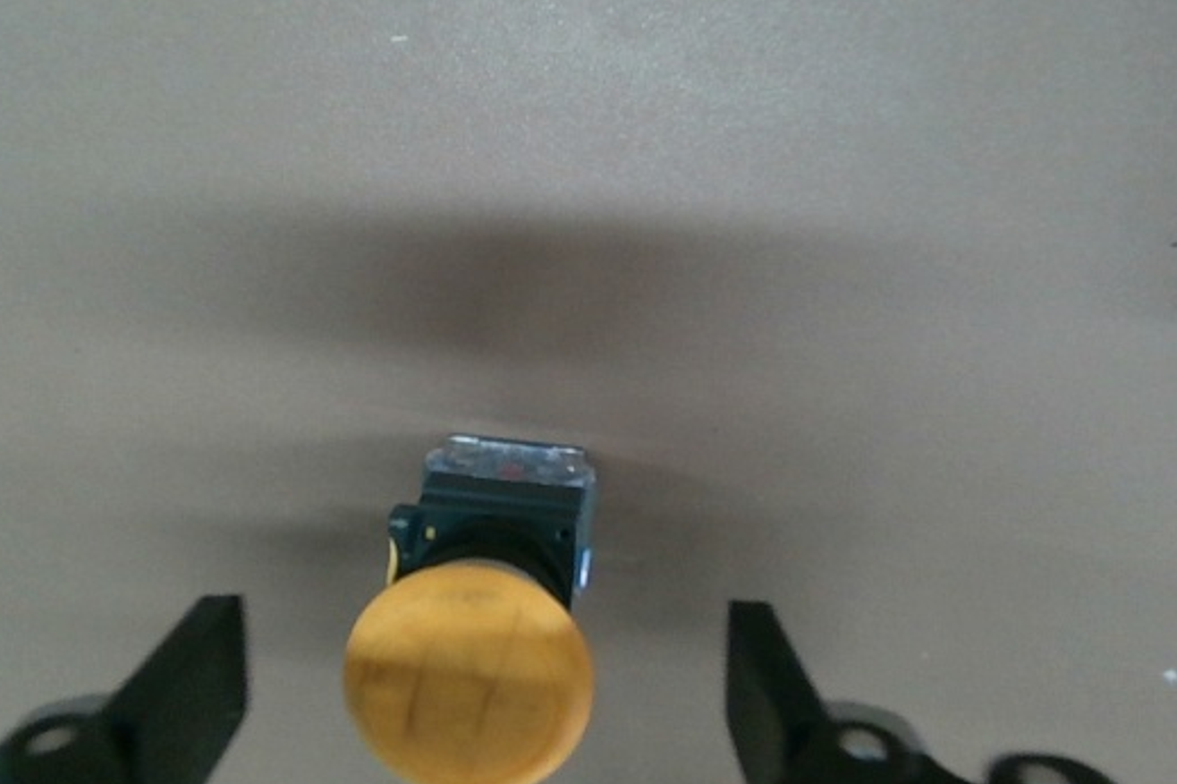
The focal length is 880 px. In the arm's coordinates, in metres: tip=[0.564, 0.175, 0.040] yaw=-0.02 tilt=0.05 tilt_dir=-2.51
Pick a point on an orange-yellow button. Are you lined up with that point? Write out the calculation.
Orange-yellow button: at (468, 680)
Spot straight below the gripper: (494, 628)
Gap right in the image ≈ 0.000 m
Gap up in the image ≈ 0.008 m (measured parallel to the ground, though from here the point appears below the landing spot)
Image right, in the arm's axes = (cos(yaw), sin(yaw)) = (cos(-0.02), sin(-0.02)) = (1.000, -0.020)
Image up, in the arm's axes = (-sin(yaw), cos(yaw)) = (0.020, 1.000)
Move = gap right * image right + gap up * image up = 0.000 * (1.000, -0.020) + 0.008 * (0.020, 1.000) = (0.000, 0.008) m
Goal = tip + move = (0.564, 0.175) + (0.000, 0.008) = (0.564, 0.183) m
Distance to move = sqrt(0.000^2 + 0.008^2) = 0.008 m
Lined up (within 0.02 m)? 0.008 < 0.02, so yes
